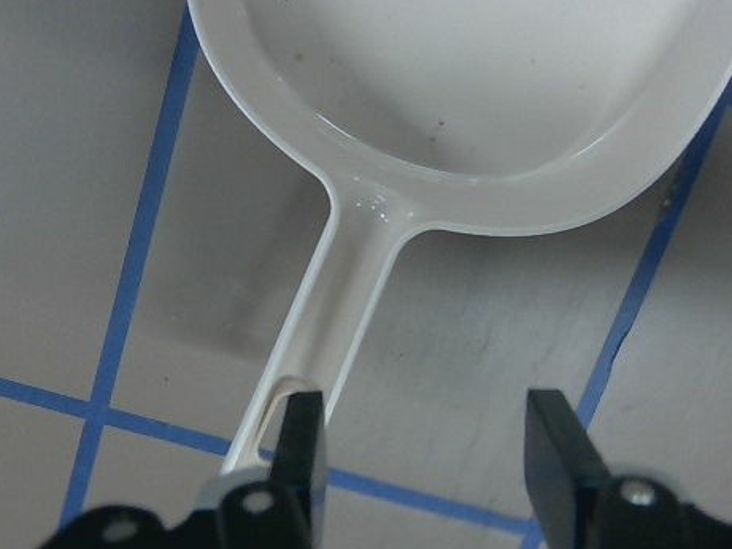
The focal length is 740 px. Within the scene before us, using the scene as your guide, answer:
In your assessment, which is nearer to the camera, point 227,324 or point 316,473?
point 316,473

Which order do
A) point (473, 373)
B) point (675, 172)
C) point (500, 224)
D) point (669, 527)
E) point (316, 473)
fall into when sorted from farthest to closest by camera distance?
1. point (473, 373)
2. point (675, 172)
3. point (500, 224)
4. point (316, 473)
5. point (669, 527)

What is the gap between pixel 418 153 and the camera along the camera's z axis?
34.5 centimetres

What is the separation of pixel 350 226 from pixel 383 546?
20.0 centimetres

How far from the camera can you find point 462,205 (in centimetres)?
33.0

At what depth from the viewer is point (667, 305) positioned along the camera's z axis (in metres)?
0.372

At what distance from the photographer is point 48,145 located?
1.125ft

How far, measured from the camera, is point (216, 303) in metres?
0.366

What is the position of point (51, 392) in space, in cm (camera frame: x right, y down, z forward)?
(-15.8, 5.9, 37.7)

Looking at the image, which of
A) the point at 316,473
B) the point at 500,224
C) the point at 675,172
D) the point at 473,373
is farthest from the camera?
the point at 473,373

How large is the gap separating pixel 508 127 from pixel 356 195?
3.54 inches

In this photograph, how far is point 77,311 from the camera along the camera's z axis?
36.6 centimetres

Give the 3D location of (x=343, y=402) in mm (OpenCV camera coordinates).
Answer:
(-11, 65, 383)

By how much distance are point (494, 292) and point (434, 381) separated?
2.18 inches

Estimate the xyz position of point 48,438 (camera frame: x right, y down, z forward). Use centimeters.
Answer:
(-16.2, 8.4, 38.5)

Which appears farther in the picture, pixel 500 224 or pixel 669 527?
pixel 500 224

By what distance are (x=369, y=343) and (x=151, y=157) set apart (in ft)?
0.452

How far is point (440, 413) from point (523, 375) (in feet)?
0.153

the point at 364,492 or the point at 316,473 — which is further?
the point at 364,492

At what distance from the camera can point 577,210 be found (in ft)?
1.078

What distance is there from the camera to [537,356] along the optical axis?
0.378 meters

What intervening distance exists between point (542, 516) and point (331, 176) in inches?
7.61

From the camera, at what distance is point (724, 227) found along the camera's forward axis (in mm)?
361
